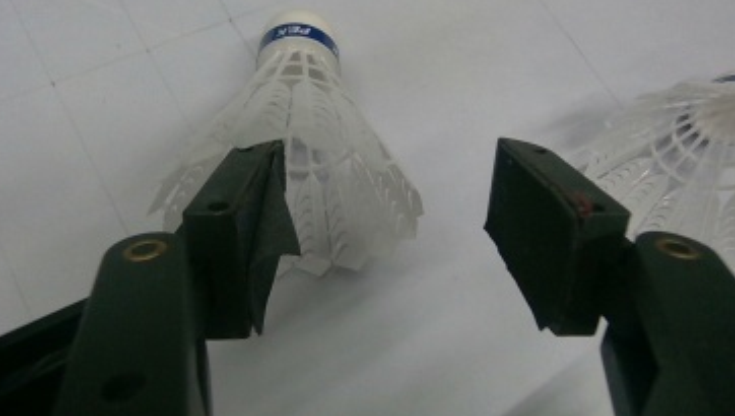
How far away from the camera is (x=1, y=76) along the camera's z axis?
0.14m

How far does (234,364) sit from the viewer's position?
0.411ft

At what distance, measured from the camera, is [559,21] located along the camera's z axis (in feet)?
0.60

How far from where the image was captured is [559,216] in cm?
8.3

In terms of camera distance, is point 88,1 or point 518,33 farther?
point 518,33

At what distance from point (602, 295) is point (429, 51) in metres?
0.12

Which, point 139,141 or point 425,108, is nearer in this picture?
point 139,141

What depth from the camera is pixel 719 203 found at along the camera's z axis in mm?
157

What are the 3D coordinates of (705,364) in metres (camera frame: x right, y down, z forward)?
(0.042, 0.020, 0.055)

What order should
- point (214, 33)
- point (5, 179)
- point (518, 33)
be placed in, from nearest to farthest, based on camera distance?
1. point (5, 179)
2. point (214, 33)
3. point (518, 33)

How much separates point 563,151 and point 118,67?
6.28 inches

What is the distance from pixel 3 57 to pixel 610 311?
181 mm

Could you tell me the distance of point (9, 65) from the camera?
0.14 m

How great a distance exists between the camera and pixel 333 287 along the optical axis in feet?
0.45

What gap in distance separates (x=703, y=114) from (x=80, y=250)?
22.4 cm

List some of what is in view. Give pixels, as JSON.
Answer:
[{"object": "white shuttlecock", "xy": [301, 149]}]

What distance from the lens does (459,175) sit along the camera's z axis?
0.510 feet

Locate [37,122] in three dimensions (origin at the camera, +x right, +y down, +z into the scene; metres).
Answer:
(-0.101, -0.026, 0.133)
